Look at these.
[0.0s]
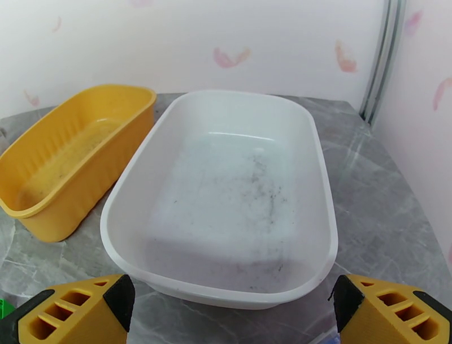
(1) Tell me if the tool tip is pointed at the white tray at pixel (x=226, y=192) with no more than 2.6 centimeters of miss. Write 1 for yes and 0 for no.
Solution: 0
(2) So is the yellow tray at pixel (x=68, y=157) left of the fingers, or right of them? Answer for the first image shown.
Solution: Left
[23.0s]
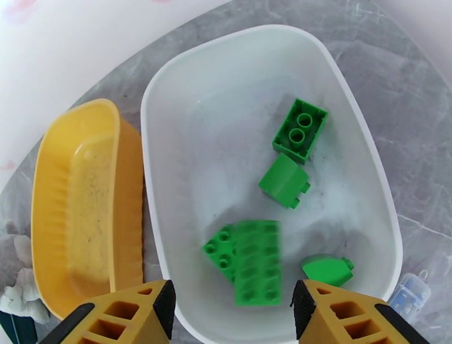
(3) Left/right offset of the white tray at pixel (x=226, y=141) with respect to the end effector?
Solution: Left by 0.8 centimeters
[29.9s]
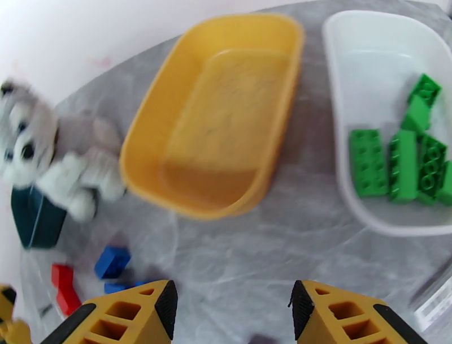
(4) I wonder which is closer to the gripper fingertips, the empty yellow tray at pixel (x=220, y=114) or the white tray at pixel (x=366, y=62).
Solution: The empty yellow tray
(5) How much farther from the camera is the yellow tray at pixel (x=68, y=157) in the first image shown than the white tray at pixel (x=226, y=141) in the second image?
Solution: 5.0 centimeters
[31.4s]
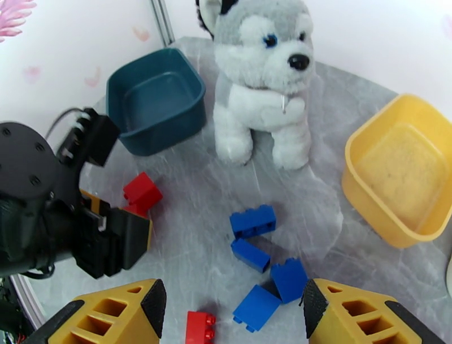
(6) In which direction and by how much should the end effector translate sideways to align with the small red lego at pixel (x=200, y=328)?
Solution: Left by 3.2 centimeters
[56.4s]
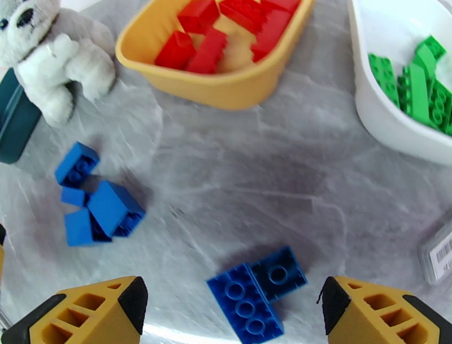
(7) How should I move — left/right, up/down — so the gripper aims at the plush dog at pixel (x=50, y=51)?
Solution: Left by 19.6 centimeters, up by 12.4 centimeters
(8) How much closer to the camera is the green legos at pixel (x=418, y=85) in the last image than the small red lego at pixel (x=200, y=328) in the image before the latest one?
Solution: 4.1 centimeters
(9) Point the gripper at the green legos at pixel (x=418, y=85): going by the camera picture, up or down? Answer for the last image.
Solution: Up
